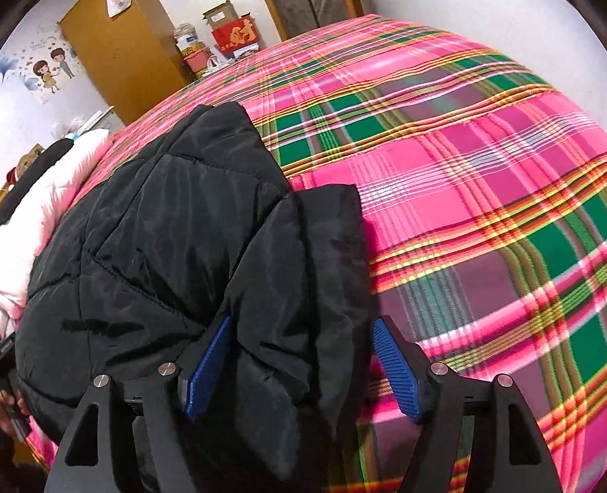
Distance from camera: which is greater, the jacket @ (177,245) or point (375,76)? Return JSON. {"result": "point (375,76)"}
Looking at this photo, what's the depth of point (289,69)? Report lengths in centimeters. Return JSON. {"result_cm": 45.1}
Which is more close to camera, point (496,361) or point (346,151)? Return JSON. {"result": "point (496,361)"}
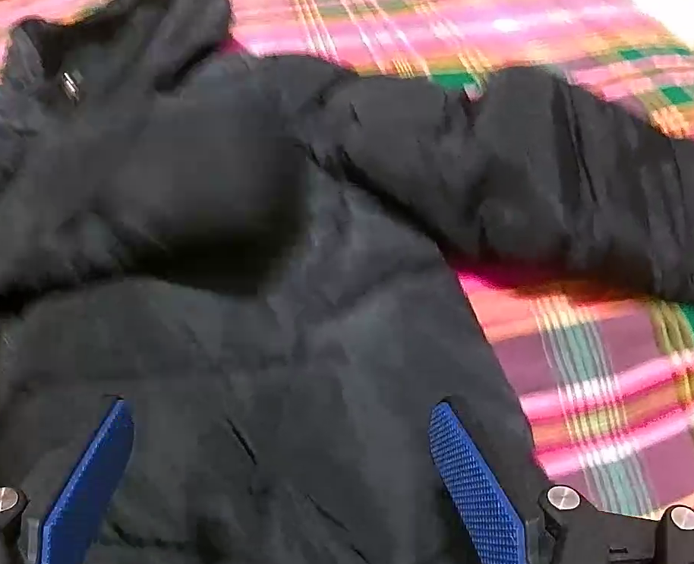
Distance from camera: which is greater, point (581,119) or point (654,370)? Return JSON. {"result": "point (581,119)"}
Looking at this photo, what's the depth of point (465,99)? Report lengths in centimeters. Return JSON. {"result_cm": 32.4}
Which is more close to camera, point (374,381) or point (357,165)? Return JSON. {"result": "point (374,381)"}
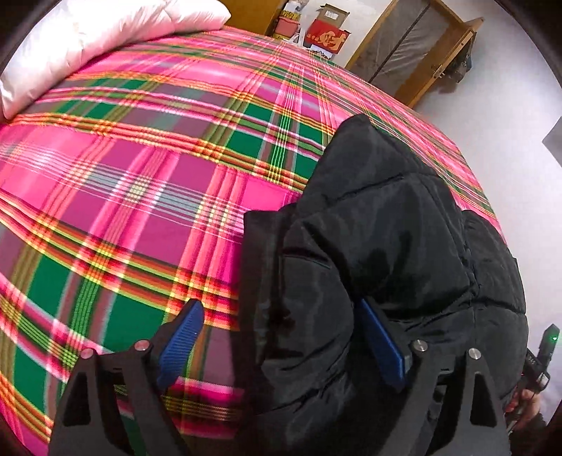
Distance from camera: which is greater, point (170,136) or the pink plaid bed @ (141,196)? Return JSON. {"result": "point (170,136)"}
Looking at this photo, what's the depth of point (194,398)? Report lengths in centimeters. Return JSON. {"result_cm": 9.9}
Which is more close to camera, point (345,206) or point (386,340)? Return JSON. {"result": "point (386,340)"}
